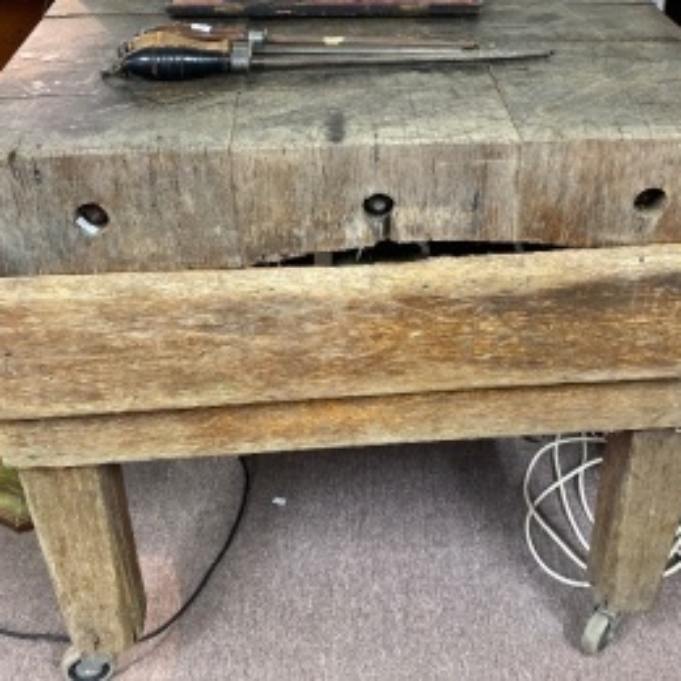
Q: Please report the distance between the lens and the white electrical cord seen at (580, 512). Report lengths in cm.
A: about 205 cm
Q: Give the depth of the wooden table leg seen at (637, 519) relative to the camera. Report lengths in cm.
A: about 172 cm
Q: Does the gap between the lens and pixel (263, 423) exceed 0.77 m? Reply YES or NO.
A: YES
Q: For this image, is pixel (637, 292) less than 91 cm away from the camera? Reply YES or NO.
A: NO
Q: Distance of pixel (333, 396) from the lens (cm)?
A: about 154 cm
